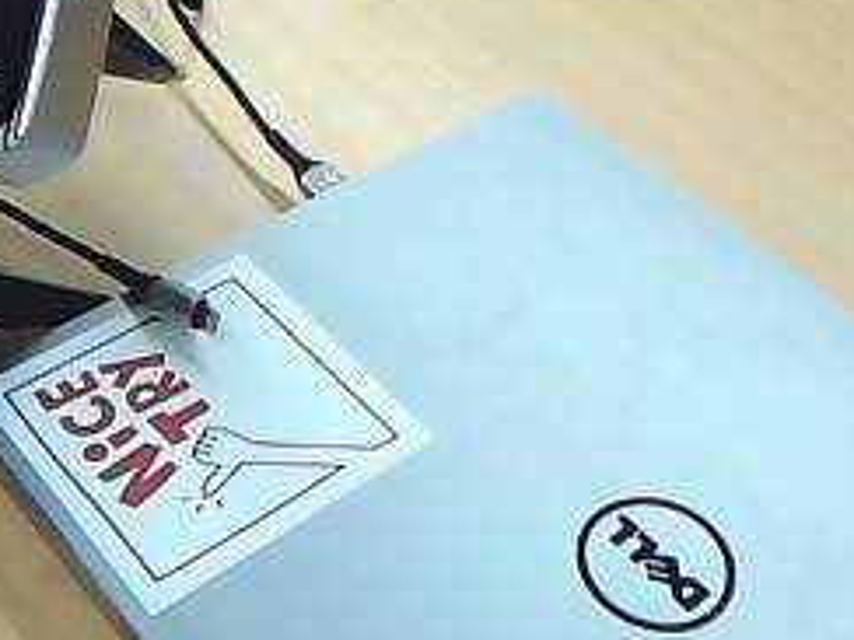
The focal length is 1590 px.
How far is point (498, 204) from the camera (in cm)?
50.2
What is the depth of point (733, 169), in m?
0.559
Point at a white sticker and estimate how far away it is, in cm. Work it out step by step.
Pixel: (183, 442)
Edges: (63, 503), (330, 336)
Size in the image = sqrt((330 - 63)^2 + (503 - 336)^2) = 315 px
True size: about 8.9 cm
Distance = focal length * true size / size in the image = 1590 * 8.9 / 315 = 44.9 cm
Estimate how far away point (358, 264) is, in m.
0.477
